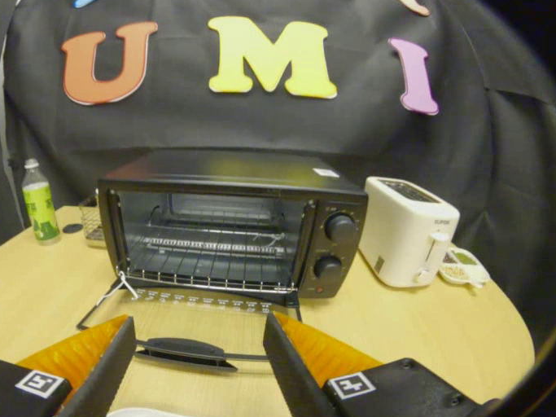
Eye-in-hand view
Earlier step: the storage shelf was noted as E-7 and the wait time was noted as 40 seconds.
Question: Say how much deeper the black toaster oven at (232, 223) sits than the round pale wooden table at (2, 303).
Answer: about 12.0 inches

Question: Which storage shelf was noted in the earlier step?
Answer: Shelf E-7

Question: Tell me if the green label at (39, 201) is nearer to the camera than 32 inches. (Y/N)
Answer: Y

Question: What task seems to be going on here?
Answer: The gripper seems to be working with a toaster oven whose door is open, perhaps to put something in or close it.

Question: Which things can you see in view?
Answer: There is a black toaster oven, a white toaster, a bottle with a green label, a wire basket, a small white dish holding some bits, a pale table, a black backdrop with colourful letters, and the gripper's fingers.

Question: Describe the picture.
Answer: A two-fingered gripper with orange pads faces an open black toaster oven on a pale wooden table, with a white toaster to its right, a bottle to its left and colourful letters on a black cloth behind.

